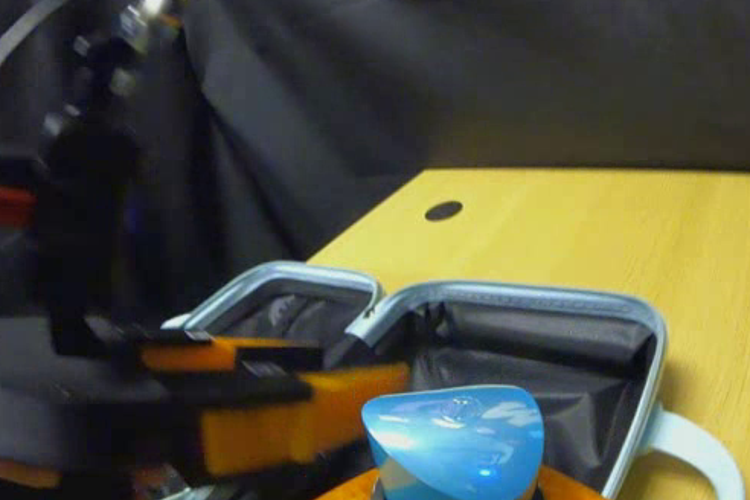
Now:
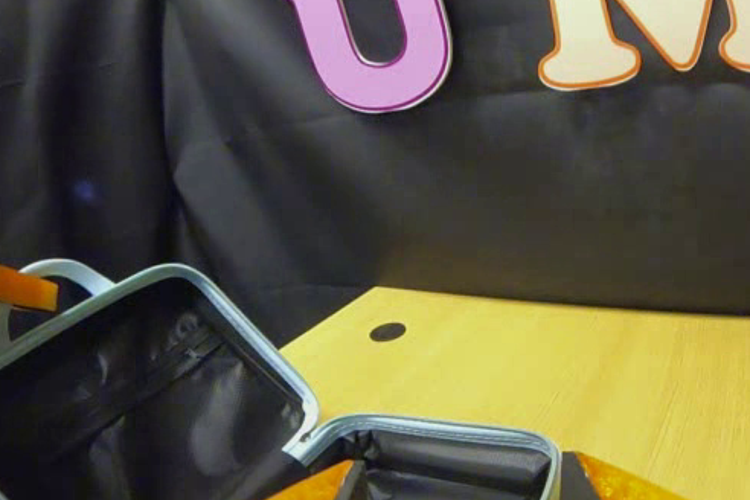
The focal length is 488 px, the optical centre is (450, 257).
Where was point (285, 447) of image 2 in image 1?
[349, 327]
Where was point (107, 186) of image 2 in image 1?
[134, 113]
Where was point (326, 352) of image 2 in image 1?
[382, 237]
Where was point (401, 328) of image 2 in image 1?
[458, 206]
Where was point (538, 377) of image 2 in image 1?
[616, 243]
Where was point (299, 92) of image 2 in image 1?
out of view
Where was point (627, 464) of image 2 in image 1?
[726, 329]
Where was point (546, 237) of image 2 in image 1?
[606, 100]
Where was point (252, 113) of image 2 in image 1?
[277, 12]
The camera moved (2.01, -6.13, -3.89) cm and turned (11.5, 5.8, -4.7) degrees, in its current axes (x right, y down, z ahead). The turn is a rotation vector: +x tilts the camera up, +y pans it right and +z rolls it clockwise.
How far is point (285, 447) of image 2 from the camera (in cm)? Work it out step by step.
Match in image 1: (349, 327)
Lens distortion: too large to triangulate
Depth by eye: about 38.3 cm
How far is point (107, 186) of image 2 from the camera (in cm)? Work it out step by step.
Match in image 1: (134, 113)
Lens distortion: too large to triangulate
Depth by eye: about 74.3 cm
